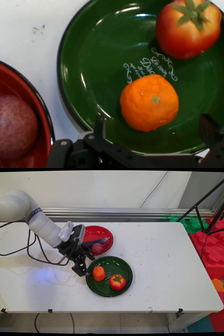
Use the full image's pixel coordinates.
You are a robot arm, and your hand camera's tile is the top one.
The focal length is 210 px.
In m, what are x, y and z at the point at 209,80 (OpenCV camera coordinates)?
(0.123, -0.004, 0.271)

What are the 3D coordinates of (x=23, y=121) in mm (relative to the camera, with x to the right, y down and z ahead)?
(-89, 37, 213)

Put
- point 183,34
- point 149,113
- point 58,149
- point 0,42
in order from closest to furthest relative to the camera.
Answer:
point 58,149, point 149,113, point 183,34, point 0,42

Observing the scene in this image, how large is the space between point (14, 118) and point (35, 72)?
0.276 feet

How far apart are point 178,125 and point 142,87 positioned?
0.074m

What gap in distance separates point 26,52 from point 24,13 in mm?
62

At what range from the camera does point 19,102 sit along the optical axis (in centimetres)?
22.4

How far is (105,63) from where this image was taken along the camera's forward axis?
0.907ft

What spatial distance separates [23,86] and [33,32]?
94 mm

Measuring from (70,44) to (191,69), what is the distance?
6.16 inches

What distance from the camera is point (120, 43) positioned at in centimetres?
28.6

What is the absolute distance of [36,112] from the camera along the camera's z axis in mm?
233

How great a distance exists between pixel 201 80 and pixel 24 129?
214mm

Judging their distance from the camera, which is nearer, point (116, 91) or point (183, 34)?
point (183, 34)

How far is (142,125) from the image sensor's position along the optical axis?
218mm

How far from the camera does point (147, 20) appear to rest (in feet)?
0.971

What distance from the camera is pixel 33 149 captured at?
0.237m

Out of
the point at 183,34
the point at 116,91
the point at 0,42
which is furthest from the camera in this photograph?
the point at 0,42

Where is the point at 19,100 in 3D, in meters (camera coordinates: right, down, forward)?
(-0.098, 0.018, 0.226)

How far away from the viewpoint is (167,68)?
0.275m

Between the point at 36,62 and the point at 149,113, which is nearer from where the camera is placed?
the point at 149,113

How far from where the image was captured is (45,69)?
0.278 metres

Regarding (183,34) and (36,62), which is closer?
(183,34)
